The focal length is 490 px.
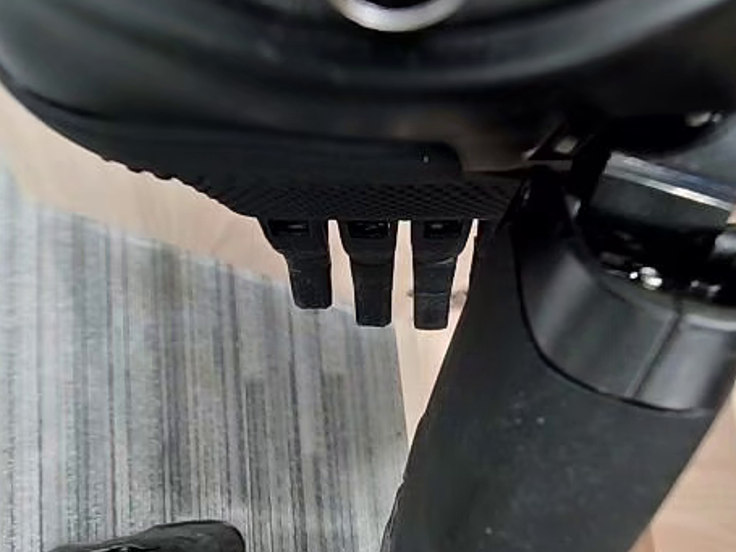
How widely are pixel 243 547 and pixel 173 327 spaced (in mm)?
270

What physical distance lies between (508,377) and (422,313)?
11.6 cm

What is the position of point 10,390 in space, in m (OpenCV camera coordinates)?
(-0.385, 0.126, 0.561)

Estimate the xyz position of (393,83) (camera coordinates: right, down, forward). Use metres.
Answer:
(0.003, -0.020, 0.051)

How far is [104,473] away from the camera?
555 millimetres

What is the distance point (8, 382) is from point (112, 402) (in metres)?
0.106

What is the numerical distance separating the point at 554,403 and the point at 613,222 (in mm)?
24

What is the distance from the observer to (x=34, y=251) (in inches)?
23.26

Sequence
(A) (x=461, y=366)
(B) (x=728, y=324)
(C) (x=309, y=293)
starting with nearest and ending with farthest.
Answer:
(B) (x=728, y=324)
(A) (x=461, y=366)
(C) (x=309, y=293)

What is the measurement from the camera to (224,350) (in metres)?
0.616

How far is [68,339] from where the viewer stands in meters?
0.576

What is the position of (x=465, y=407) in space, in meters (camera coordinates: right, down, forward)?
(0.014, 0.019, 0.070)

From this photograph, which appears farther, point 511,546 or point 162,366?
point 162,366

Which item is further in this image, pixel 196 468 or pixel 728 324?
pixel 196 468

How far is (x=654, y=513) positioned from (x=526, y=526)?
0.68 inches

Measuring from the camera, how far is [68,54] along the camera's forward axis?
53mm

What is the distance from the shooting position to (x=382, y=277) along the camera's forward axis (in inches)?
6.58

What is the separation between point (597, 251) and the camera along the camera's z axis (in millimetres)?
56

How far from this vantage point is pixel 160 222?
0.558 meters

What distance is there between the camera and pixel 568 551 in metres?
0.065

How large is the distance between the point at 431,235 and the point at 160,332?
0.546 metres

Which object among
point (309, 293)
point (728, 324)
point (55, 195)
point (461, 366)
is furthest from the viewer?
point (55, 195)

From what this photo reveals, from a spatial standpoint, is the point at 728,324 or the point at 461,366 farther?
the point at 461,366
